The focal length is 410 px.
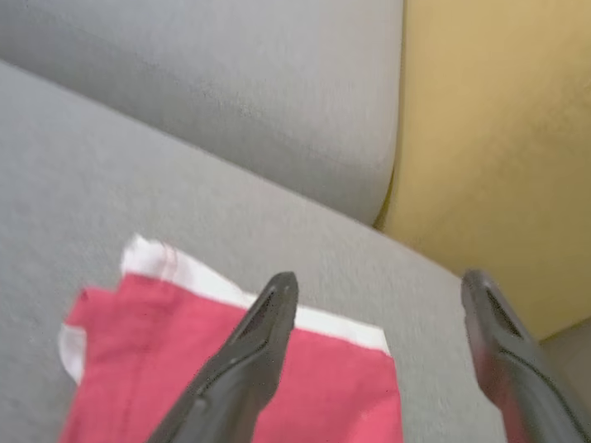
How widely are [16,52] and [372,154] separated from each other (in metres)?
0.341

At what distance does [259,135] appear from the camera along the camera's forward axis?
0.436 metres

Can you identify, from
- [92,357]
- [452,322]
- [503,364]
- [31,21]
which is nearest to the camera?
[503,364]

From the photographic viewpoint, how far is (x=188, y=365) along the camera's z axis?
16.5 centimetres

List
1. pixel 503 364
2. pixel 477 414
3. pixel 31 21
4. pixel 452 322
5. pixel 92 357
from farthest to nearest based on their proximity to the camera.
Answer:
pixel 31 21, pixel 452 322, pixel 477 414, pixel 92 357, pixel 503 364

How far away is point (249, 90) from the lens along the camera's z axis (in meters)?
0.426

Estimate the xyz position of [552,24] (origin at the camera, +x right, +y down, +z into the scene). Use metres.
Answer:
(0.228, -0.179, 0.339)

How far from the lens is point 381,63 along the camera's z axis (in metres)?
0.594

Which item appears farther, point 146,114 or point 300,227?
point 146,114

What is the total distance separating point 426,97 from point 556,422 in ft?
1.682

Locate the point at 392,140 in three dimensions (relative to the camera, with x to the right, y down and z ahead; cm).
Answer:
(12.2, -10.2, 51.0)

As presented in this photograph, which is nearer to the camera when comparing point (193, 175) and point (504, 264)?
point (193, 175)

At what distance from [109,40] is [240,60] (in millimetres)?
112

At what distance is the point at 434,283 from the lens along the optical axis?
13.81 inches

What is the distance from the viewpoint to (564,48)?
317 millimetres

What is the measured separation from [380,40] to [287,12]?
0.606 ft

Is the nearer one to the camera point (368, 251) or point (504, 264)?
point (368, 251)

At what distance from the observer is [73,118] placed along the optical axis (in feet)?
0.917

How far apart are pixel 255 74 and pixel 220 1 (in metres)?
0.096

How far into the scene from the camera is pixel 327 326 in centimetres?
21.2

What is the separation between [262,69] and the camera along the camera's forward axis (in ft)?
1.442

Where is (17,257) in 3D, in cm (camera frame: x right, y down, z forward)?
(-12.4, 1.7, 20.6)

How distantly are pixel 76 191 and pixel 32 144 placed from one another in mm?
38
